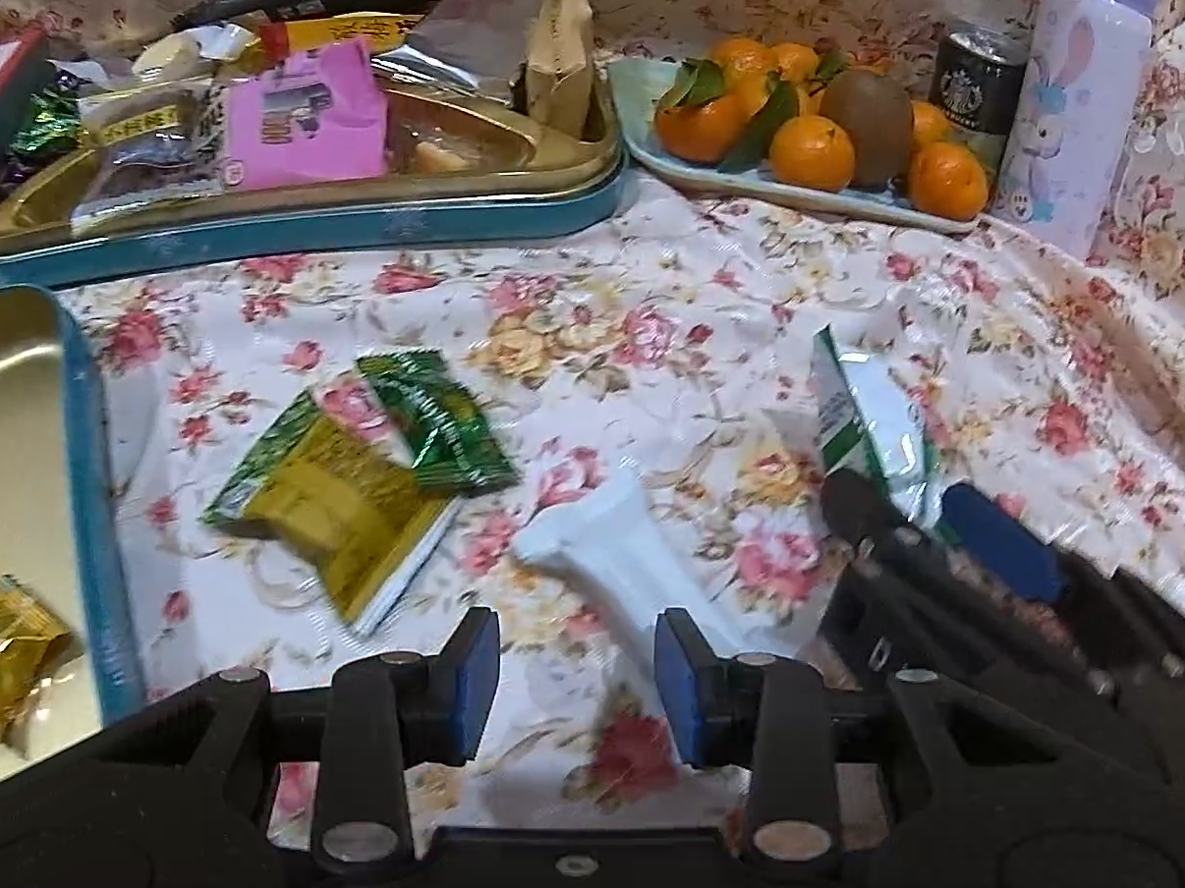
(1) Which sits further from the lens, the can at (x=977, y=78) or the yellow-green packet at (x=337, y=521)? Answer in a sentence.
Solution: Between the yellow-green packet at (x=337, y=521) and the can at (x=977, y=78), the object deeper in the scene is the can.
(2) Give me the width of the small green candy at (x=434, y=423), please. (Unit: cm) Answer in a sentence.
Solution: The estimated width of the small green candy at (x=434, y=423) is 2.5 cm.
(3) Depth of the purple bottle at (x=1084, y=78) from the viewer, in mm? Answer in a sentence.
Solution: In this image, the depth of the purple bottle at (x=1084, y=78) is roughly 262 mm.
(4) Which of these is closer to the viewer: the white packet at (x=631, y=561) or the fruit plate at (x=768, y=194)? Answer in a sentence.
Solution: Of the white packet at (x=631, y=561) and the fruit plate at (x=768, y=194), the lower depth value goes to the white packet.
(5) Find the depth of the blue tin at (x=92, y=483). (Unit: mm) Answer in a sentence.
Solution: The blue tin at (x=92, y=483) has a depth from the camera of 185 mm.
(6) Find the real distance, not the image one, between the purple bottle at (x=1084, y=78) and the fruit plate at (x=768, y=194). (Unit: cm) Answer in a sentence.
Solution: The actual distance between the purple bottle at (x=1084, y=78) and the fruit plate at (x=768, y=194) is close to 18.4 cm.
